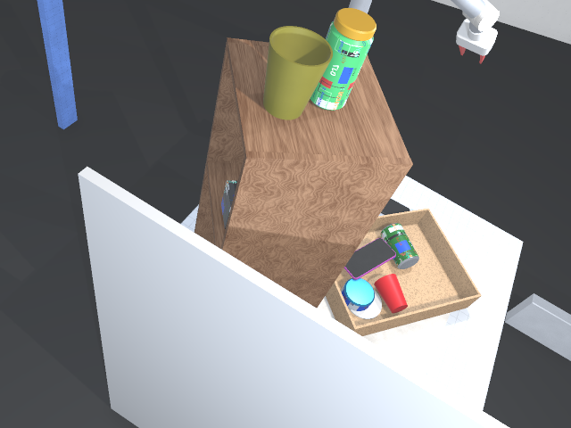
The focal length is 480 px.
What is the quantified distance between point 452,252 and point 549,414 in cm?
134.4

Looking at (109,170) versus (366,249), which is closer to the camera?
(366,249)

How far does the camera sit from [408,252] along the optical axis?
134.6 centimetres

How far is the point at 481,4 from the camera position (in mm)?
1152

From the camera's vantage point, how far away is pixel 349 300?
1243mm

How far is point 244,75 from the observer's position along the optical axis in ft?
2.513

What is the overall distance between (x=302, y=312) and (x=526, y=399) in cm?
198.6

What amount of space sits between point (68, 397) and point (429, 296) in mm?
1333

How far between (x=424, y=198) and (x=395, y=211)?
0.144 metres

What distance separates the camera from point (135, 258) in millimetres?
846

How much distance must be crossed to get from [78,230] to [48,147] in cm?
52.4

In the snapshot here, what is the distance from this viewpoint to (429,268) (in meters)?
1.415

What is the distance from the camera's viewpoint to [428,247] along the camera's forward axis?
146.3 centimetres

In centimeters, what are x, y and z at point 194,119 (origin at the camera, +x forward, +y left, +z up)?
(275.4, 51.5, 53.5)

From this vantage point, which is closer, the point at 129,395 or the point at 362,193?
the point at 362,193

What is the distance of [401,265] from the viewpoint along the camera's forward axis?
1351 millimetres

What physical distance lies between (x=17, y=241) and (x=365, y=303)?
158.4 centimetres

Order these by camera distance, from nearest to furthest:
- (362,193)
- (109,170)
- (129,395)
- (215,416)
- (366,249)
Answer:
(362,193), (215,416), (366,249), (129,395), (109,170)

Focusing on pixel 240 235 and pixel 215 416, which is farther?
pixel 215 416

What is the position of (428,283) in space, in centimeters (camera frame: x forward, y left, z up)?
(138.3, -40.9, -19.8)

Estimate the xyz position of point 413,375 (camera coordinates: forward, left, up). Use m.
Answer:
(0.683, -0.181, -0.229)

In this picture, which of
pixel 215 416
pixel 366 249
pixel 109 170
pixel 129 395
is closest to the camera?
pixel 215 416

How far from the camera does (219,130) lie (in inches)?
38.12
